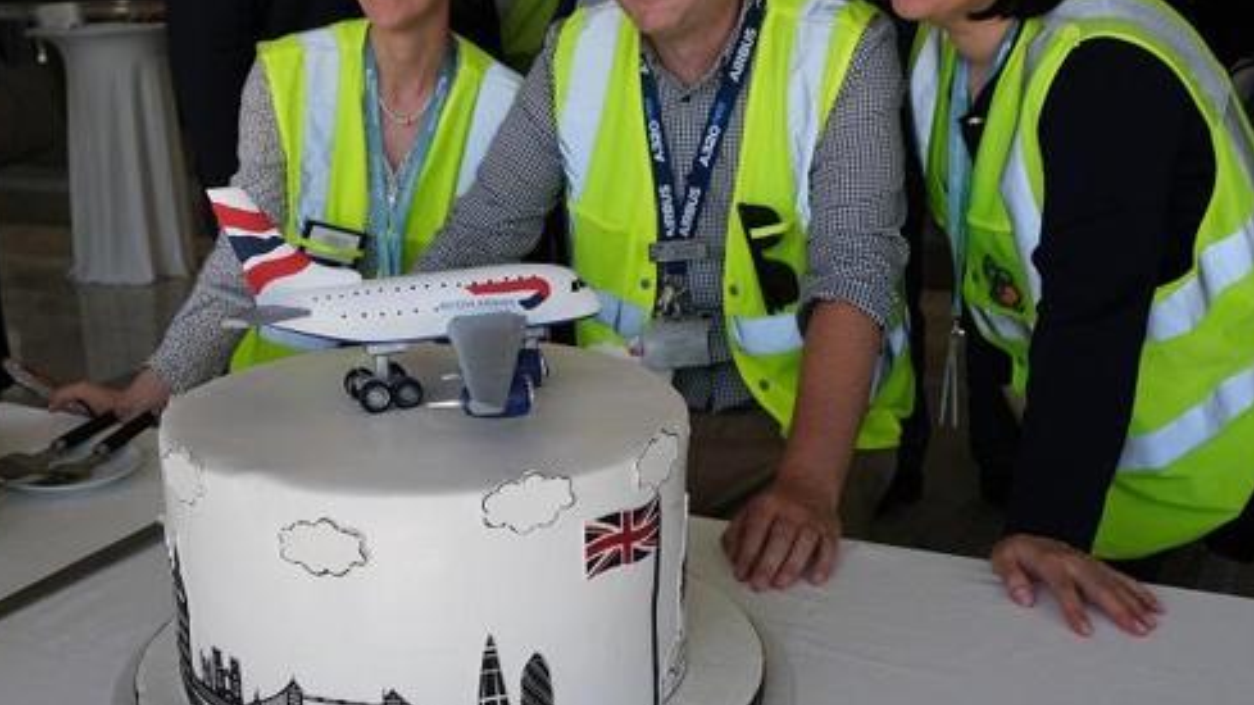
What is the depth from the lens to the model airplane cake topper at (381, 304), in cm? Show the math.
Opposite edges: (214, 212), (596, 307)
Actual span across the line of sight ≈ 29.6 cm
Span in the image = √((596 − 214)² + (307 − 212)²) = 394 px
Focal length ≈ 1500 px
Depth = focal length × actual span / span in the image = 1500 × 29.6 / 394 = 112.7 cm
